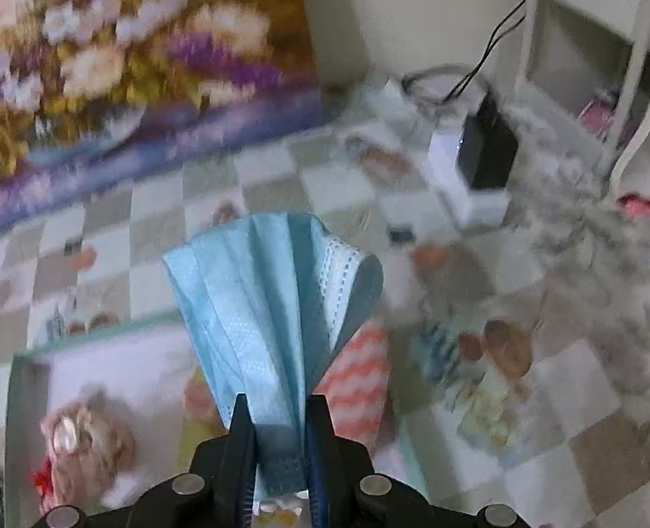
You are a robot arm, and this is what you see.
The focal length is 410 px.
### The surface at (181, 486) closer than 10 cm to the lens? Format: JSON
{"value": true}

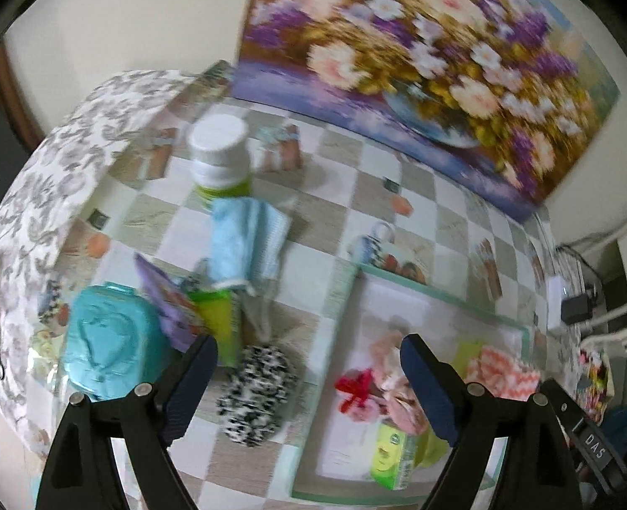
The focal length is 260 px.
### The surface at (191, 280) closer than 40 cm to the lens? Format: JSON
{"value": true}

